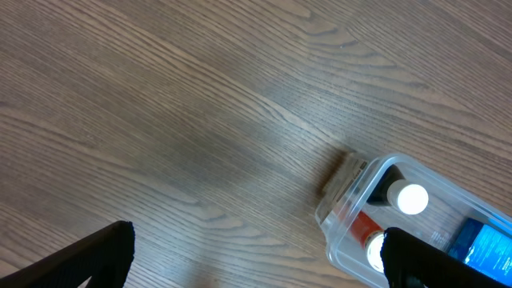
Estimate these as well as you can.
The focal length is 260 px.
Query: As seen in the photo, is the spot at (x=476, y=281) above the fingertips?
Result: No.
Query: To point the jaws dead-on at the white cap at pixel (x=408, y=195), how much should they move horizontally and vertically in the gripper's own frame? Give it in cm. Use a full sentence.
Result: In the tool frame, pointing the fingers straight at the white cap at pixel (x=408, y=195) calls for a shift of 14 cm to the right and 8 cm down.
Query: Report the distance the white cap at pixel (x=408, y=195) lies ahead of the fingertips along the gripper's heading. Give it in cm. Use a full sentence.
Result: The axial distance from the jaws to the white cap at pixel (x=408, y=195) is 12 cm.
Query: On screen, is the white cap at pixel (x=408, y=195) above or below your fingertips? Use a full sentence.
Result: The white cap at pixel (x=408, y=195) appears above the fingertips in the image.
